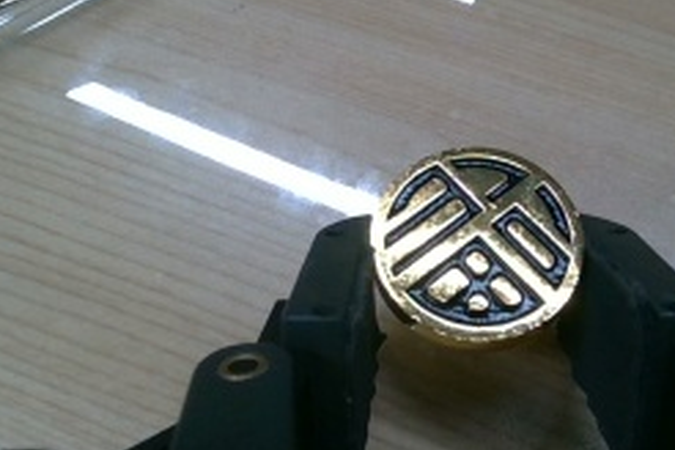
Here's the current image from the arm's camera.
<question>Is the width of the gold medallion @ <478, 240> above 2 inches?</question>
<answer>No</answer>
